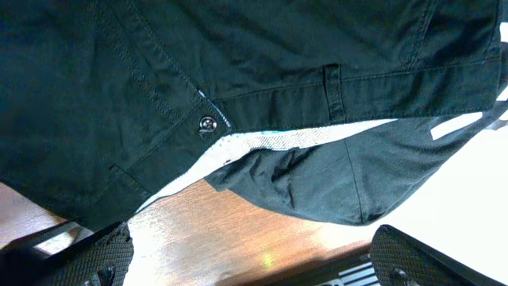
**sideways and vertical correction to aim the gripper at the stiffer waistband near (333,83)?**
Right 7.0 cm, up 2.4 cm

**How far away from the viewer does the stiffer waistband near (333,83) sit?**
Approx. 22.3 cm

